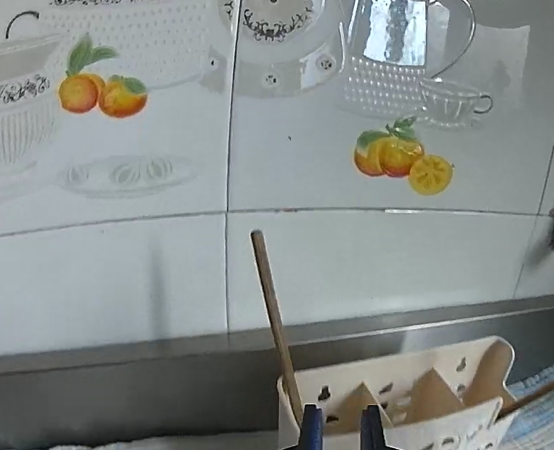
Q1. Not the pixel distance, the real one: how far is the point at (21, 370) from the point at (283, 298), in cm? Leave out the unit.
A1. 24.3

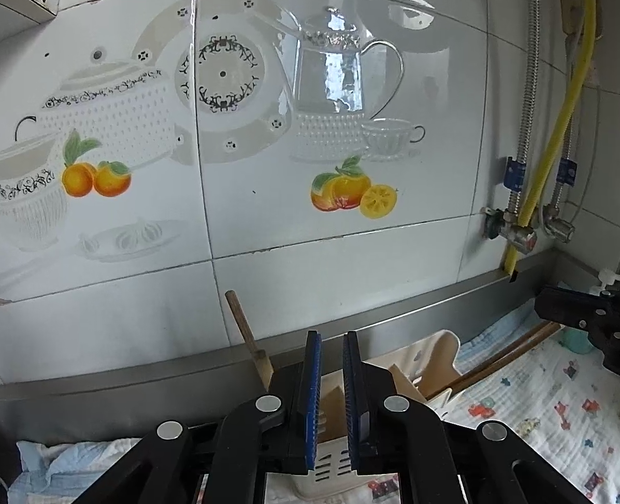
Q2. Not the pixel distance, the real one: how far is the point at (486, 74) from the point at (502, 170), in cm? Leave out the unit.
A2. 14.2

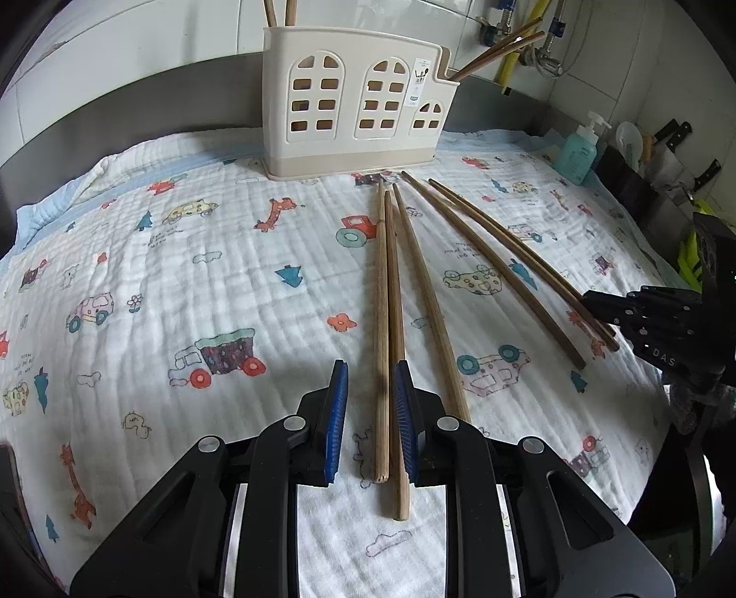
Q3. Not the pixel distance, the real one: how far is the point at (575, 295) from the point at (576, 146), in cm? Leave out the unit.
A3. 39.2

